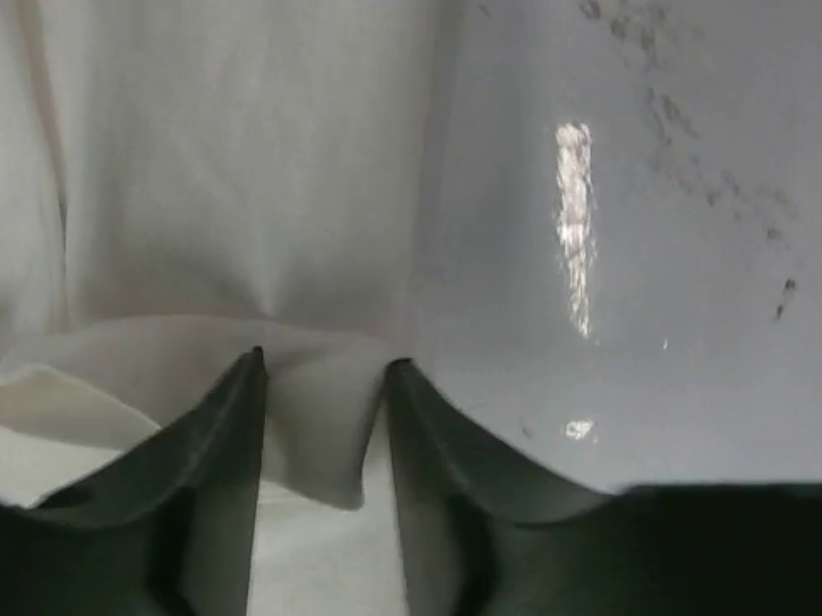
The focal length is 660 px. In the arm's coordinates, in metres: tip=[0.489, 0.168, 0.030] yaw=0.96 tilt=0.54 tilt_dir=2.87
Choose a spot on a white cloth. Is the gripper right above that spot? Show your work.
White cloth: pixel (112, 108)
Spot straight below the gripper: (324, 372)
Error right in the picture ≈ -0.047 m
Error up in the picture ≈ 0.058 m
Picture right, in the arm's axes = (cos(yaw), sin(yaw)) = (cos(0.96), sin(0.96)) = (0.574, 0.819)
Picture up, in the arm's axes = (-sin(yaw), cos(yaw)) = (-0.819, 0.574)
Move = error right * picture right + error up * picture up = -0.047 * (0.574, 0.819) + 0.058 * (-0.819, 0.574) = (-0.074, -0.005) m
Target = tip + move = (0.489, 0.168) + (-0.074, -0.005) = (0.415, 0.163) m
Length of the move = sqrt((-0.074)^2 + (-0.005)^2) = 0.074 m
Lined up (within 0.02 m)? 0.074 >= 0.02, so no
